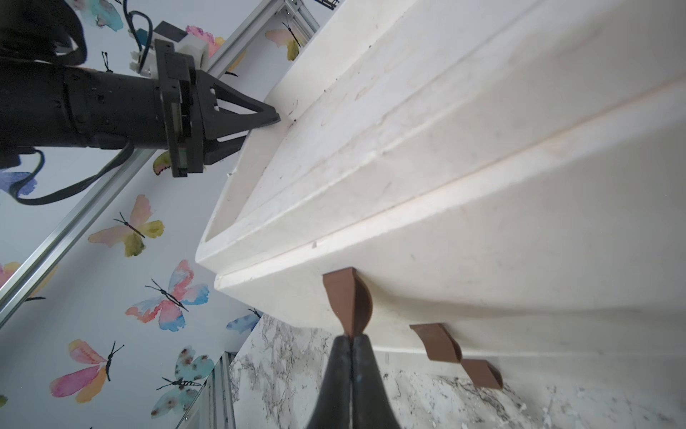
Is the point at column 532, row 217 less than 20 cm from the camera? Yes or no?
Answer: Yes.
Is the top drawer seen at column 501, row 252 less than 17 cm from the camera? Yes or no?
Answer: Yes.
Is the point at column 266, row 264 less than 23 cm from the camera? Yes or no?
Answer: Yes.
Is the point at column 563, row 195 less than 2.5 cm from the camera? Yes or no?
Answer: No.
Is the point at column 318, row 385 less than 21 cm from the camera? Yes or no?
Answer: No.
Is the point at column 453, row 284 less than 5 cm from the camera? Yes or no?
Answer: No.
